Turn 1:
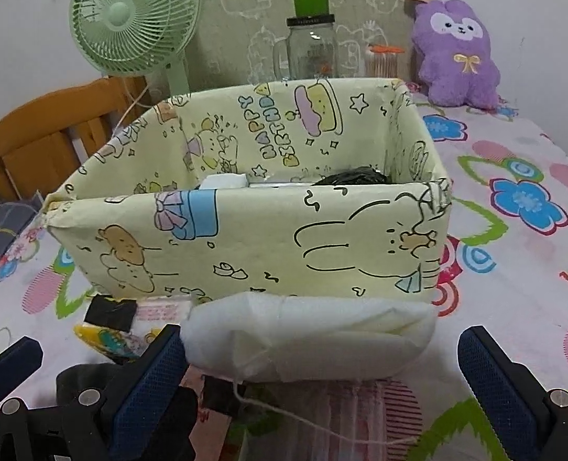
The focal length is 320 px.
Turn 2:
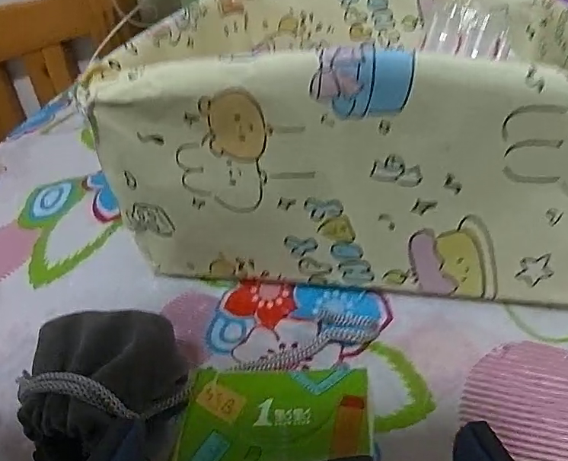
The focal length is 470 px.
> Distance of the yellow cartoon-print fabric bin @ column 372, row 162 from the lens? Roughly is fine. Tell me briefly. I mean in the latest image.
Depth: 141 millimetres.
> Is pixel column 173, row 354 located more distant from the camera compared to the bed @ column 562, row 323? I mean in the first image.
No.
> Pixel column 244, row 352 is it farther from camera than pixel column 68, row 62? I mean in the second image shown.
No.
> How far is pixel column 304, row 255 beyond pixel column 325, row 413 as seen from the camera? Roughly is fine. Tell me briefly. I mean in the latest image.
Approximately 52 millimetres.
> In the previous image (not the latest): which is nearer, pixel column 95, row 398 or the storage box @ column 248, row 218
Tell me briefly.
Pixel column 95, row 398 is nearer the lens.
